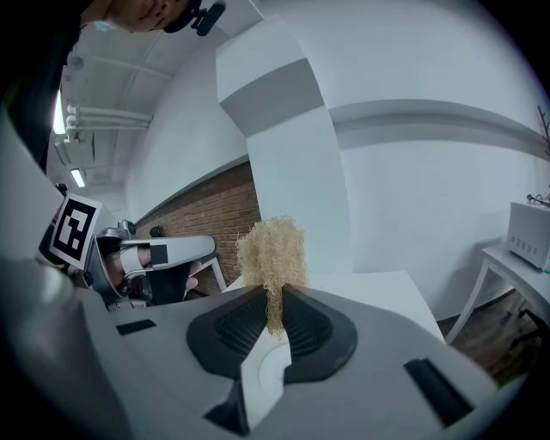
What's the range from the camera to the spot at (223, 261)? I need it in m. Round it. About 1.12 meters from the camera.
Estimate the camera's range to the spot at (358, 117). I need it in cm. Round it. Estimated at 46 centimeters.
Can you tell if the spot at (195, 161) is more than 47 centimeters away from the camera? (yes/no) yes
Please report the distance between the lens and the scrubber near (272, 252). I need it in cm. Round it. About 11 centimeters.
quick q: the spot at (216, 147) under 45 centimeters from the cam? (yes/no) no
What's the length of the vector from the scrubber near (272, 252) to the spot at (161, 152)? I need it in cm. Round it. Around 171 centimeters, point to point.
